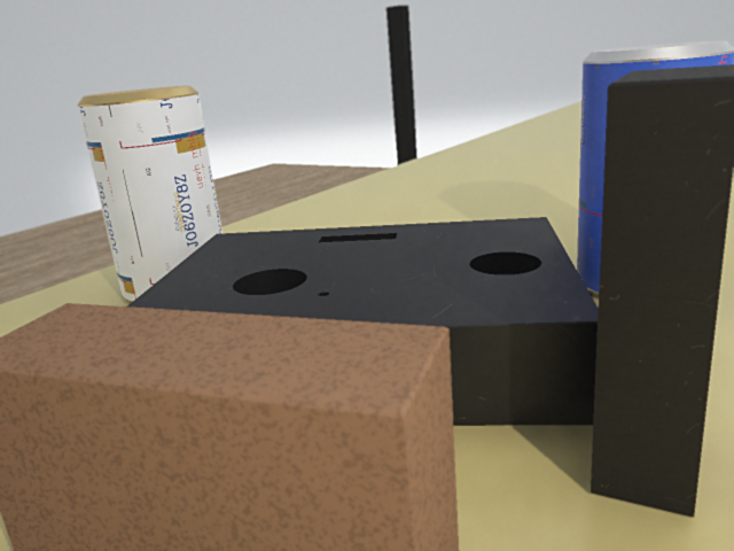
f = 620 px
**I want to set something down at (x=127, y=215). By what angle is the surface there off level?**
around 90°

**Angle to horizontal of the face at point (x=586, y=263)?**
around 90°

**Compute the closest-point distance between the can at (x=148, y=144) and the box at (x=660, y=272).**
around 9.4 in

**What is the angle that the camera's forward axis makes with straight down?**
around 70°

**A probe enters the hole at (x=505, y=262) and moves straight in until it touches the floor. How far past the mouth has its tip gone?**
around 0.4 in

